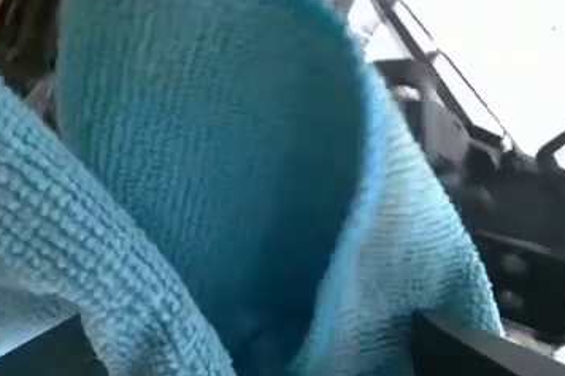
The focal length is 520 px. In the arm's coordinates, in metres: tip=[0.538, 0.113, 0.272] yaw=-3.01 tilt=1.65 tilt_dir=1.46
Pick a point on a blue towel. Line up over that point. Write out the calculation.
Blue towel: at (227, 219)
Where the gripper would land: (261, 324)
Gap right in the image ≈ 0.017 m, ignoring height (the point only appears left of the landing spot because of the viewpoint)
Gap up in the image ≈ -0.009 m, ignoring height (the point only appears above the landing spot because of the viewpoint)
Image right, in the arm's axes = (cos(yaw), sin(yaw)) = (cos(-3.01), sin(-3.01)) = (-0.991, -0.131)
Image up, in the arm's axes = (-sin(yaw), cos(yaw)) = (0.131, -0.991)
Move = gap right · image right + gap up · image up = 0.017 · (-0.991, -0.131) + (-0.009) · (0.131, -0.991) = (-0.018, 0.007) m
Target = tip + move = (0.538, 0.113) + (-0.018, 0.007) = (0.520, 0.120) m
Distance to move = √((-0.018)² + 0.007²) = 0.019 m
Lined up before the move (within 0.02 m)? 0.019 < 0.02, so yes
